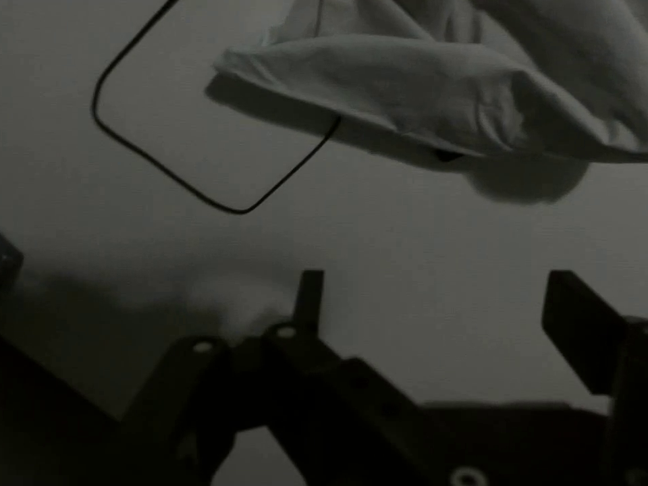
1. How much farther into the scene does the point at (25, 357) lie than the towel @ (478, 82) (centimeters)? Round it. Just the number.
22
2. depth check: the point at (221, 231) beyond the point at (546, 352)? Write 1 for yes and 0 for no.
0
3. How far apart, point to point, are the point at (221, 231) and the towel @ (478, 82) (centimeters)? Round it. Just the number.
30
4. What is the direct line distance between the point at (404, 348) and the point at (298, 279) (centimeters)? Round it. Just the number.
19
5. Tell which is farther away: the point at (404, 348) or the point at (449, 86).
point at (404, 348)
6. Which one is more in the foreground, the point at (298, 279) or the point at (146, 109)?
point at (146, 109)
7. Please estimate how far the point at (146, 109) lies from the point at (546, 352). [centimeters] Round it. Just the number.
60
